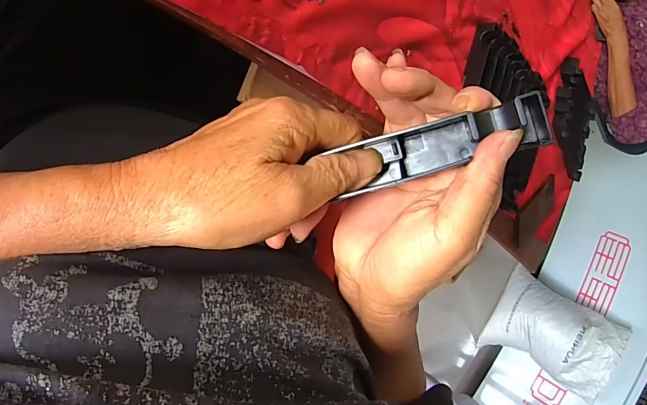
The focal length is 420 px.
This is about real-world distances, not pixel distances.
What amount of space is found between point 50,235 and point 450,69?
1.454 ft

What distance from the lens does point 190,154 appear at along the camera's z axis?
171mm

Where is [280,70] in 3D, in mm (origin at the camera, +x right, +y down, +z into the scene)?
(-33, -110, 336)

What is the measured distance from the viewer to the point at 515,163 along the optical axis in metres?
0.57

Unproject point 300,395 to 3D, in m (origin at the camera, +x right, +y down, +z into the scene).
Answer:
(-0.007, 0.093, 0.187)

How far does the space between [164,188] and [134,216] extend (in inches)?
0.69

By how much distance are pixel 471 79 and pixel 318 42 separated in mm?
228

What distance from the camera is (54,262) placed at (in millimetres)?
159

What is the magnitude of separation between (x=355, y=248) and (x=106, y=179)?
0.14m

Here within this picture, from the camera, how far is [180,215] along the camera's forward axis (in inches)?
6.45

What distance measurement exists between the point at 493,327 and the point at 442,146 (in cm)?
181.4

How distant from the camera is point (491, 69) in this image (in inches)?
18.41

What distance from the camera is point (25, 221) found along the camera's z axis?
145 mm

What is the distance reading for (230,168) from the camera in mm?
169

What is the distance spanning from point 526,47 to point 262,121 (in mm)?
546

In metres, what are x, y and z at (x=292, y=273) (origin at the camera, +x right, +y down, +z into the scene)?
(-0.018, 0.044, 0.256)

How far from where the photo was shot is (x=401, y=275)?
20.0 centimetres

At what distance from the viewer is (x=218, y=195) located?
166mm
